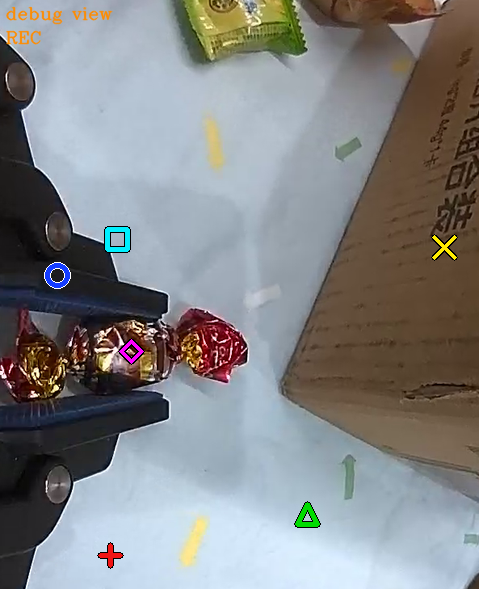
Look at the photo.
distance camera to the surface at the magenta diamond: 114 millimeters
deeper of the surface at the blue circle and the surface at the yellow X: the surface at the yellow X
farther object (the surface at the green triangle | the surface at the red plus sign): the surface at the green triangle
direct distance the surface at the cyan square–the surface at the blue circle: 49 millimeters
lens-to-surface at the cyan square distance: 132 millimeters
